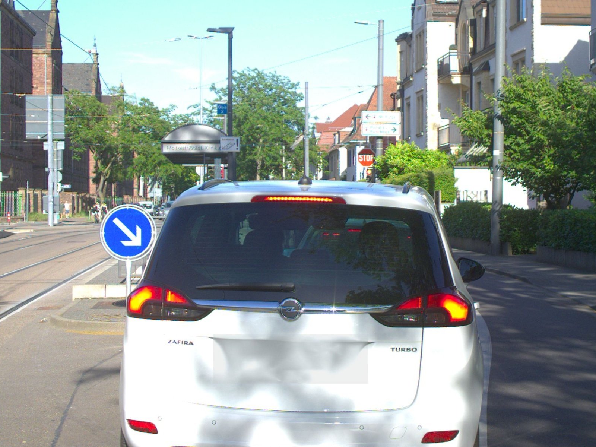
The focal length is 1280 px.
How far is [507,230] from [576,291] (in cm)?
1209

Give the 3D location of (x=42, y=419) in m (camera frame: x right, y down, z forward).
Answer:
(-1.77, 1.35, 8.82)

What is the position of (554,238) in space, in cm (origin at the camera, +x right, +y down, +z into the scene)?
(615, 36, 3064)

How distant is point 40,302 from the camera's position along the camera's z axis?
62.6ft

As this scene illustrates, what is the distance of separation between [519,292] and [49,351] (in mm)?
11010

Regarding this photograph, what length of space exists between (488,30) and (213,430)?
192 ft

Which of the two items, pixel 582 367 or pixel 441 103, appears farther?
pixel 441 103

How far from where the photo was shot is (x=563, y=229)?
97.0 feet

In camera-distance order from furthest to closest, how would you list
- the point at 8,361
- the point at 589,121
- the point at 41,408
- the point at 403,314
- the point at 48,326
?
1. the point at 589,121
2. the point at 48,326
3. the point at 8,361
4. the point at 41,408
5. the point at 403,314

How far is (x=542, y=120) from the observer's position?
35615 mm

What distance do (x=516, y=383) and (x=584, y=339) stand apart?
3807 mm

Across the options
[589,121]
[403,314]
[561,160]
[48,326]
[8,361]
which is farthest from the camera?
[561,160]

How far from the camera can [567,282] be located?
24.4 meters

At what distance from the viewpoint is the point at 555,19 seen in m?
49.5

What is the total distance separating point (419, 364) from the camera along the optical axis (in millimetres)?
5828

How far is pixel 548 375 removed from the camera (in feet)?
38.9

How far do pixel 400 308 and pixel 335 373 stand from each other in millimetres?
418

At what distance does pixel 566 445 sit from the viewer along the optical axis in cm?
840

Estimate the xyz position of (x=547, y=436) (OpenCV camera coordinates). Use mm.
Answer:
(1705, 1443, 8733)

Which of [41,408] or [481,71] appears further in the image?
[481,71]

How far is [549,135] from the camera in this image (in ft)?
109

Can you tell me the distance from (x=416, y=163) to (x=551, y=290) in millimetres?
33854

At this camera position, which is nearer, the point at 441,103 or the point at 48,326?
the point at 48,326
